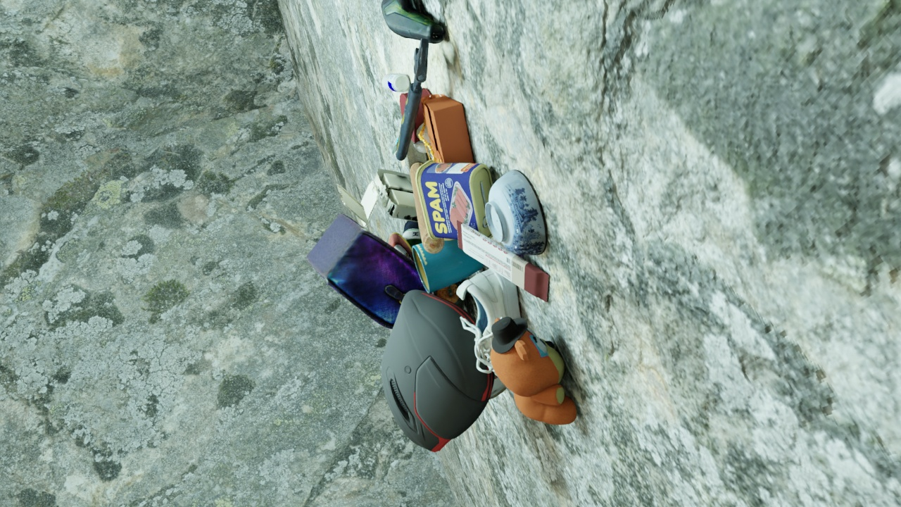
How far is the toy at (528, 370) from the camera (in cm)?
87.6
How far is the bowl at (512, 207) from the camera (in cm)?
81.3
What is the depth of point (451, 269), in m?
1.056
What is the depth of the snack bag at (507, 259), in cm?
87.1
